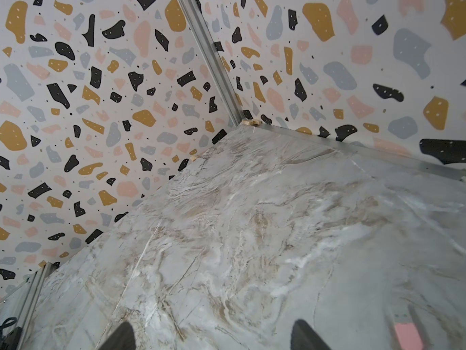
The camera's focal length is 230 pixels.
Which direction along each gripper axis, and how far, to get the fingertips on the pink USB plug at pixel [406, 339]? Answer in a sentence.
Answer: The fingertips will meet the pink USB plug at pixel [406, 339] after a gripper-frame move of 0.168 m to the right, 0.099 m down and 0.062 m forward.
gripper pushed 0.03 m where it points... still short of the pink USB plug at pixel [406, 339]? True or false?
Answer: true
